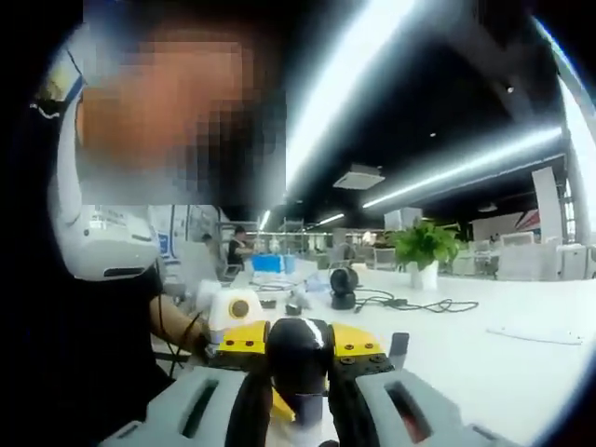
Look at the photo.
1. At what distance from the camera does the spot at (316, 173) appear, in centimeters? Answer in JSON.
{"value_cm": 402.1}
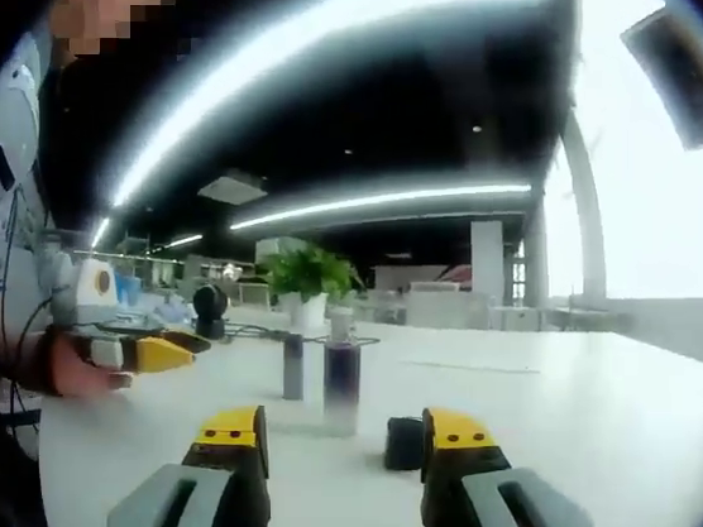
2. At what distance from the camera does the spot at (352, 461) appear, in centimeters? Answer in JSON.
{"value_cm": 17.0}
